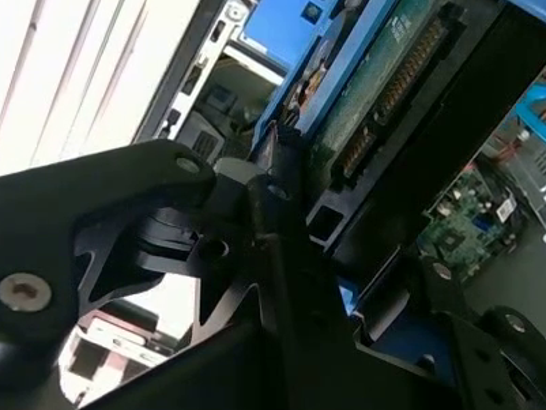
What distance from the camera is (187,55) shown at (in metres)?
0.30

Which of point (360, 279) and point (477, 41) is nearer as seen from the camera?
point (477, 41)

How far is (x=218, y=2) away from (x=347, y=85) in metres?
0.17

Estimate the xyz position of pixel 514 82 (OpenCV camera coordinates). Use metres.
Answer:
(0.050, -0.025, 0.109)

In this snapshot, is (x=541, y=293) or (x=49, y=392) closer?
(x=49, y=392)

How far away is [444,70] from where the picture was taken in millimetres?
111

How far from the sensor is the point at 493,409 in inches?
3.16

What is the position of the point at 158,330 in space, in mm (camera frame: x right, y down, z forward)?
(-92, 101, 440)

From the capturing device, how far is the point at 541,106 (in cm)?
40.4

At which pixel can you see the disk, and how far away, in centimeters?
(400, 49), 11.7 centimeters

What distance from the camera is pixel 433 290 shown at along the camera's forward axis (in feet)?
0.38

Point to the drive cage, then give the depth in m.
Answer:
(278, 22), 0.291 m

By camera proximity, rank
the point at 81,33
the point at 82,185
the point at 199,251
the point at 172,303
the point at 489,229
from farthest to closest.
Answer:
the point at 489,229, the point at 81,33, the point at 172,303, the point at 199,251, the point at 82,185

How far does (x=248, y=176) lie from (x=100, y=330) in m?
0.34

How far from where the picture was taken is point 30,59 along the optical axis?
0.50m

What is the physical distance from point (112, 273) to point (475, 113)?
8.1 centimetres

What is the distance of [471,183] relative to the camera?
0.50 m

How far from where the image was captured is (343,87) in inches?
5.81

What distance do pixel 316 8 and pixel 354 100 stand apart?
170mm
